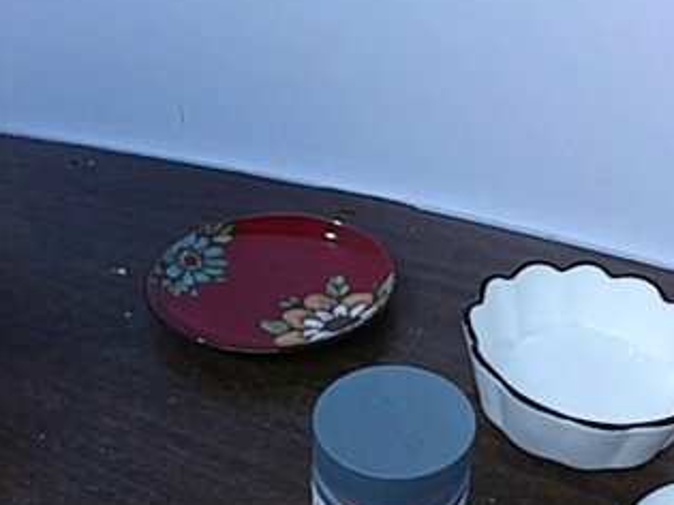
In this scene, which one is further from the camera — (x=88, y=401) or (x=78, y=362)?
(x=78, y=362)

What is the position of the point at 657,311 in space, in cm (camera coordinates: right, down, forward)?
(18.5, 3.1, 39.0)

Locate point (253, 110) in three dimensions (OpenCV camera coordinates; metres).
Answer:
(-0.073, -0.128, 0.639)

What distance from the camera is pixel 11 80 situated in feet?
2.488

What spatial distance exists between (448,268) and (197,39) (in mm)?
314

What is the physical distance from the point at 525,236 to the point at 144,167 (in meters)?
0.347

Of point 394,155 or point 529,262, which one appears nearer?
point 529,262

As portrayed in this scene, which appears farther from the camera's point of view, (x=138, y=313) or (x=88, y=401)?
(x=138, y=313)

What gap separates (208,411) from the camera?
37.6 cm

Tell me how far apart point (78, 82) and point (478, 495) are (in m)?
0.594

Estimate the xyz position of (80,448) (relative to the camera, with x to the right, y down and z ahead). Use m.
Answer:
(-0.133, 0.100, 0.350)

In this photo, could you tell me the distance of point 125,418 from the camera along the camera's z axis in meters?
0.371

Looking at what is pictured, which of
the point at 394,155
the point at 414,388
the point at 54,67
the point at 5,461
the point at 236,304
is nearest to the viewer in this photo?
the point at 414,388

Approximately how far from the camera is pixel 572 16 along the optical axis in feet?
1.587

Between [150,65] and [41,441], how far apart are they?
1.378 feet

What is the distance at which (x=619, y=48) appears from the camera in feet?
1.567

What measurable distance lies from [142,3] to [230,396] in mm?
420

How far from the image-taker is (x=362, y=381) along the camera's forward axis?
9.28 inches

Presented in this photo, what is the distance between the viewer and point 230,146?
67.0 cm

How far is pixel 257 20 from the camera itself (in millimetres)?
596

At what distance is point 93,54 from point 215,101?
152 mm

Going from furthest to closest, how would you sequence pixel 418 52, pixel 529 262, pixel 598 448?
pixel 418 52 > pixel 529 262 > pixel 598 448

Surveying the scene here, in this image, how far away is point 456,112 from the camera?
1.828 ft
